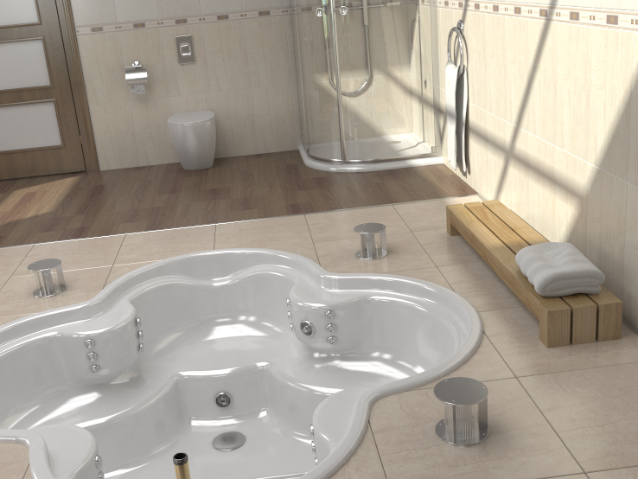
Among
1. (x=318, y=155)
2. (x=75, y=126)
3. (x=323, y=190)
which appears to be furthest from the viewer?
(x=75, y=126)

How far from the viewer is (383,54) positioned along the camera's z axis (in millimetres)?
4893

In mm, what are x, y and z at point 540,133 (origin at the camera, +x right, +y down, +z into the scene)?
(970, -464, 3372)

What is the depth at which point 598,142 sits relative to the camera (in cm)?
283

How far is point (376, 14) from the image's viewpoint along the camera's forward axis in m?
4.81

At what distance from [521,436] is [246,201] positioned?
2.81m

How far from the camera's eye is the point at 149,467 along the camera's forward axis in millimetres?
3241

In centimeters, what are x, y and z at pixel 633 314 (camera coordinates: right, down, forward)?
(110, 26, 272)

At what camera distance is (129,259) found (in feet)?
12.5

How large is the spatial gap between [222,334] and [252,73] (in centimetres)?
256

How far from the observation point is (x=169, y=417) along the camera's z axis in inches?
134

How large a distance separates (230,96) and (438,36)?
1.68 metres

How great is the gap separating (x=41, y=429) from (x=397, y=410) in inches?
45.4

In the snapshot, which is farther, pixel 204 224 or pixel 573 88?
pixel 204 224

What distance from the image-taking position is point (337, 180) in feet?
16.2

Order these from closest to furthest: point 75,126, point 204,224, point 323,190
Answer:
point 204,224 → point 323,190 → point 75,126

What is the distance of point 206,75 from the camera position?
5.66 m

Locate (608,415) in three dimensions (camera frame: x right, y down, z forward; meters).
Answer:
(0.83, 0.50, 2.23)

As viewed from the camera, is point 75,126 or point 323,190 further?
point 75,126

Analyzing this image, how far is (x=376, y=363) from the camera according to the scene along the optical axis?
3343mm

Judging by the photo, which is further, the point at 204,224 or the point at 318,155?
the point at 318,155

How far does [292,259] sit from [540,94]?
133 centimetres

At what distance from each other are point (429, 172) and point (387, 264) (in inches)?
63.4
